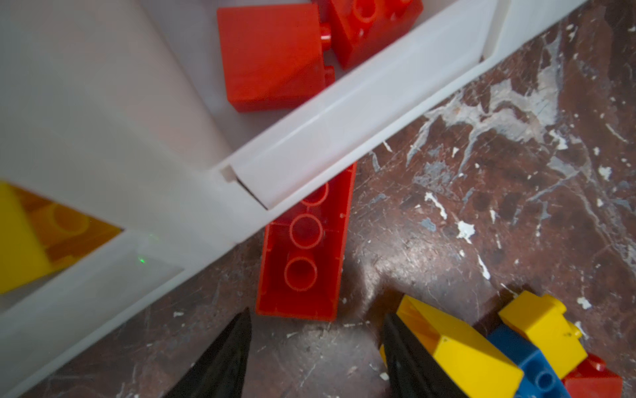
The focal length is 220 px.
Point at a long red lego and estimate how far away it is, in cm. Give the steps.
Pixel: (305, 236)
Edges: (265, 233), (345, 244)
Size in the image = √((345 - 265)² + (244 - 233)²) = 81 px
True size ≈ 3.1 cm
Distance = focal length × true size / size in the image = 220 × 3.1 / 81 = 8.4 cm
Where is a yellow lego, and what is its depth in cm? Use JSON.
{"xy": [533, 315], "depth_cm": 10.8}
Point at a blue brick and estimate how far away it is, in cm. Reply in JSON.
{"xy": [542, 384], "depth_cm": 10.2}
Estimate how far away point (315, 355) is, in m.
0.114
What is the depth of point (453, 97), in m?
0.110
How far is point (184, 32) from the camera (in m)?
0.096
